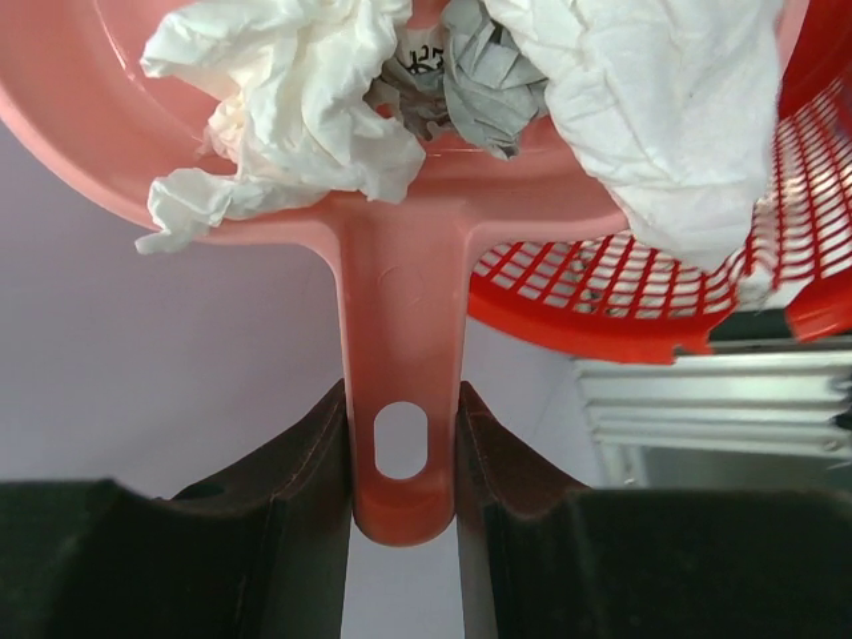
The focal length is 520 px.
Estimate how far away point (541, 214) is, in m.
0.101
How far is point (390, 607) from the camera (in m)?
0.246
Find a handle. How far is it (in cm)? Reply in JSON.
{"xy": [404, 266], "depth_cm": 10.5}
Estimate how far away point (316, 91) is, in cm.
8.0
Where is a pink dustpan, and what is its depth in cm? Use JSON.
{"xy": [113, 129], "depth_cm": 10.0}
